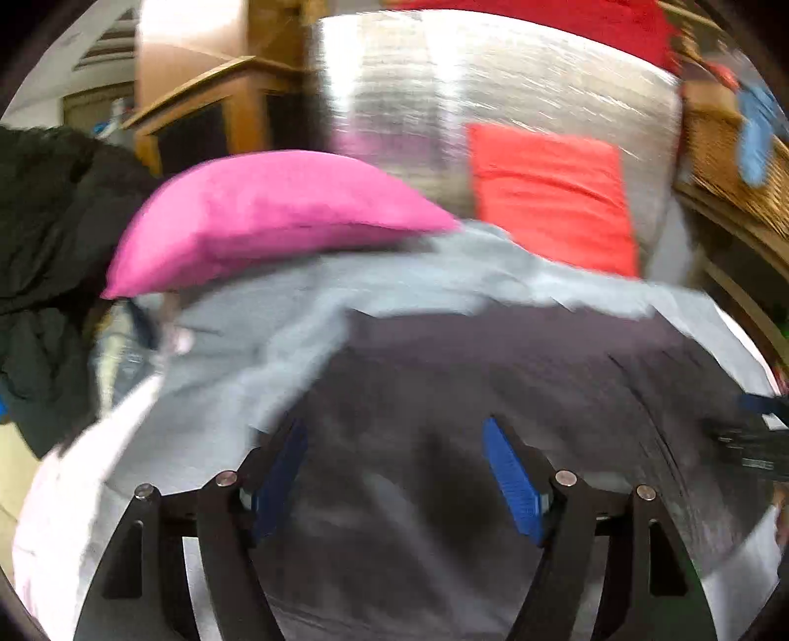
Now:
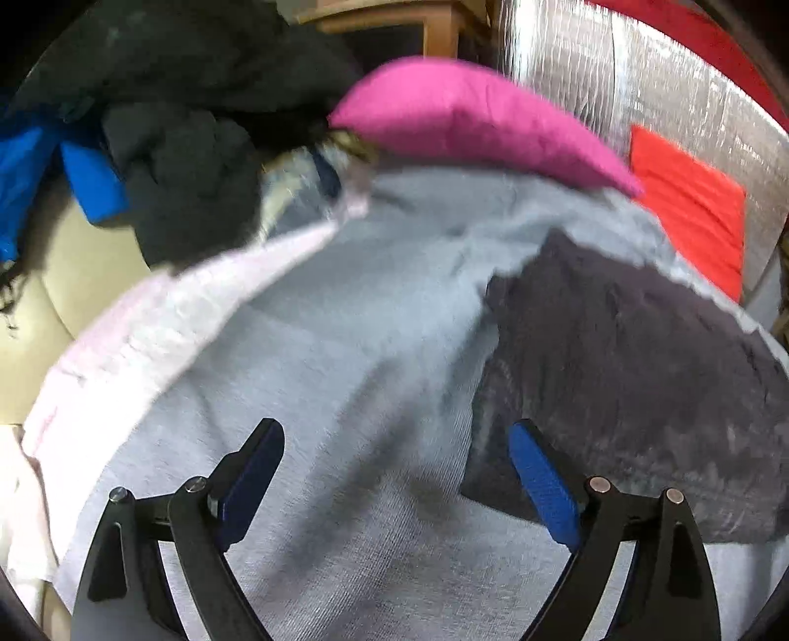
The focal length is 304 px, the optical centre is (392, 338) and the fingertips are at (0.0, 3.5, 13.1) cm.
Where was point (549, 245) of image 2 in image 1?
[353, 330]
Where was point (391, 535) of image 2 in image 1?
out of view
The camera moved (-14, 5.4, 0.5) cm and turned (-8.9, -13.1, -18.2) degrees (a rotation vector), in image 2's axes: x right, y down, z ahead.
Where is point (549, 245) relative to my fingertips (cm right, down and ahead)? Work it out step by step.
Same point in image 1: (353, 330)
Lens distortion: too large to triangulate
Depth: about 27.7 cm
Right of the camera: about 16.4 cm
Down from the camera: about -9.8 cm
From the fingertips = (right, down, depth) - fingertips = (16.4, -9.8, 27.7) - (0.0, 3.5, 13.1) = (16.4, -13.3, 14.6) cm
Between the fingers? no
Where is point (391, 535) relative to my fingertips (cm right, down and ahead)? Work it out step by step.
Same point in image 1: out of view, so can't triangulate
Depth: about 14.0 cm
Right of the camera: about -0.1 cm
Down from the camera: about 10.7 cm
From the fingertips = (right, down, depth) - fingertips = (-0.1, 10.7, 14.0) - (0.0, 3.5, 13.1) = (-0.1, 7.2, 0.9) cm
Between the fingers? no
